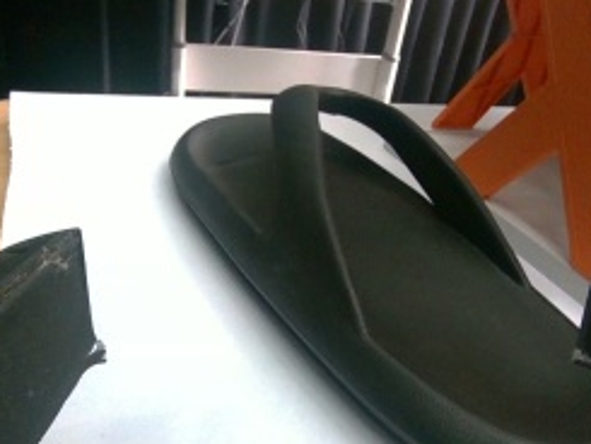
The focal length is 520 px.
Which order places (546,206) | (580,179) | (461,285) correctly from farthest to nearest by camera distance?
(546,206), (580,179), (461,285)

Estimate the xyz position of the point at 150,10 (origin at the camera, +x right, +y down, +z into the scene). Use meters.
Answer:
(-0.418, -0.609, 1.507)

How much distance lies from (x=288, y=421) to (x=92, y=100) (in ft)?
1.055

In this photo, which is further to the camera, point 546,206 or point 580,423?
point 546,206

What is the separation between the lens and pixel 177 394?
0.550ft

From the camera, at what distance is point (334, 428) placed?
16.4 cm

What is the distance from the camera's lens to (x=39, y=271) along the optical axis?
76 millimetres

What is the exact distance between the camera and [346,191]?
0.858ft

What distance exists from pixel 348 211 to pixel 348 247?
0.031 m

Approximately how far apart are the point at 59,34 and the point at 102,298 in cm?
149.0

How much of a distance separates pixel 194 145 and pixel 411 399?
7.41 inches

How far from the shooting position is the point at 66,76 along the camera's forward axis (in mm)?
1511

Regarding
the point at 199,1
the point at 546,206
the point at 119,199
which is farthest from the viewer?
the point at 199,1

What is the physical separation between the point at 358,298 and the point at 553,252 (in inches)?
5.58

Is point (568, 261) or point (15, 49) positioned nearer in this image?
point (568, 261)

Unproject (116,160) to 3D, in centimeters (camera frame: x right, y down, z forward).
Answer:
(-10.7, -3.7, 31.3)

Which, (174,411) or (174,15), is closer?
(174,411)

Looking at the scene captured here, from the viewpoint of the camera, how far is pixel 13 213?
24.8 cm

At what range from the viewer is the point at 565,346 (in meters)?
0.179

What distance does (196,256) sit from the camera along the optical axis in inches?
9.37

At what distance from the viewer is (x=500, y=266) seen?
8.58 inches

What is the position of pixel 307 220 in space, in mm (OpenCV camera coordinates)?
(4, 0, 194)

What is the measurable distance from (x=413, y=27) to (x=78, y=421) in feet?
6.629
